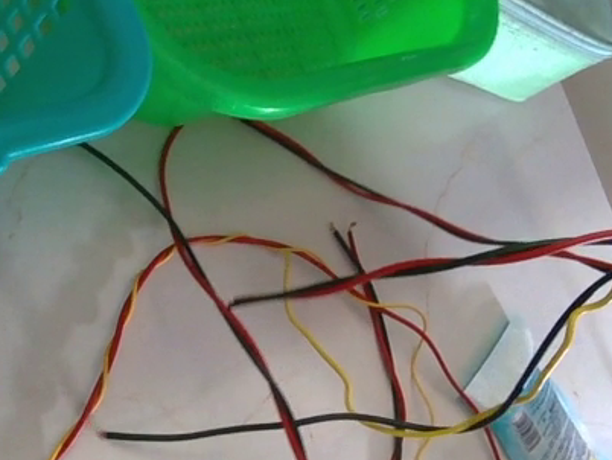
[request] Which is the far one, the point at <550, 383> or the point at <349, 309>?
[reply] the point at <550, 383>
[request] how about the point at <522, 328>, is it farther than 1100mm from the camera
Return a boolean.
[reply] false
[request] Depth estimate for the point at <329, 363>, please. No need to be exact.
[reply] around 347mm
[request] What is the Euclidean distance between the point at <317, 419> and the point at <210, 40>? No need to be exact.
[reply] around 229mm
